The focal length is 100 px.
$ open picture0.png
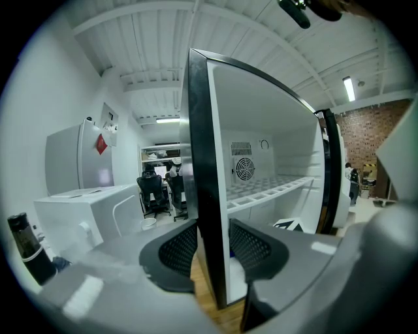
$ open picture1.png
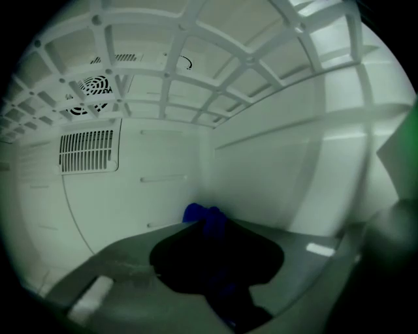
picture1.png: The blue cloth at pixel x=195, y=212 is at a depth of 4.4 inches.
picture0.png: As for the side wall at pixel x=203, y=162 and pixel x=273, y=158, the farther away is pixel x=273, y=158.
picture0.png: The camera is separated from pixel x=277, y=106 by 6.9 inches.
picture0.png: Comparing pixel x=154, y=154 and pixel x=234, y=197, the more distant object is pixel x=154, y=154.
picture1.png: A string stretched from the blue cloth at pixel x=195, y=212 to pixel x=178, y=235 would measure 1.9 inches.
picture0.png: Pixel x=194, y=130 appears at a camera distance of 3.2 inches.
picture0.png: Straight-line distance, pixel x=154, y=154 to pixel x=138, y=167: 25.7 inches.
